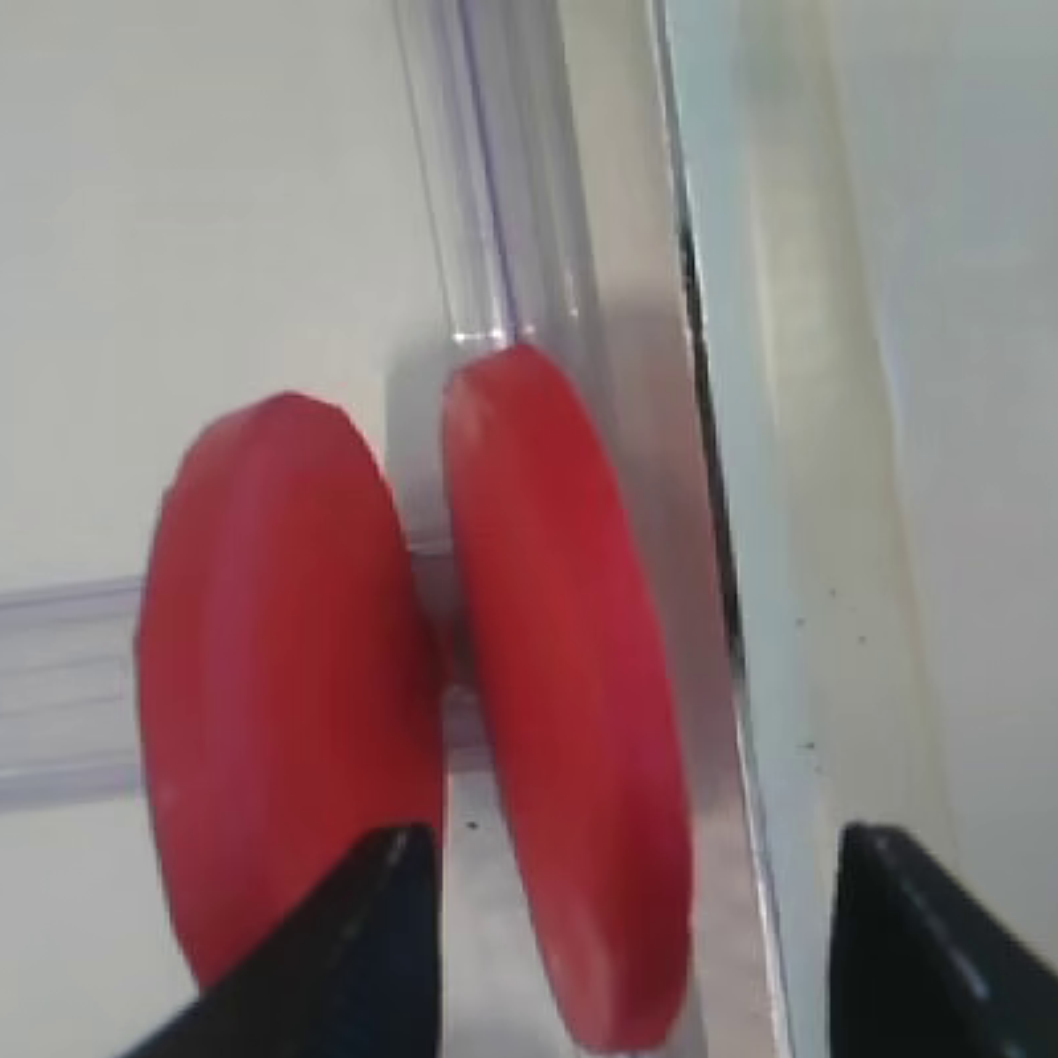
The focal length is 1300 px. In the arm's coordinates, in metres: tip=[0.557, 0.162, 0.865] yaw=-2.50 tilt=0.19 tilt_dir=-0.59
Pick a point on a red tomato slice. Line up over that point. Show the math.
Red tomato slice: at (579, 709)
Spot straight below the gripper: (637, 869)
Gap right in the image ≈ -0.005 m
Gap up in the image ≈ 0.015 m
Image right, in the arm's axes = (cos(yaw), sin(yaw)) = (cos(-2.50), sin(-2.50)) = (-0.801, -0.598)
Image up, in the arm's axes = (-sin(yaw), cos(yaw)) = (0.598, -0.801)
Move = gap right × image right + gap up × image up = -0.005 × (-0.801, -0.598) + 0.015 × (0.598, -0.801) = (0.013, -0.009) m
Target = tip + move = (0.557, 0.162) + (0.013, -0.009) = (0.570, 0.153) m
Distance to move = √(0.013² + (-0.009)²) = 0.016 m
Already lined up (within 0.02 m)? 0.016 < 0.02, so yes
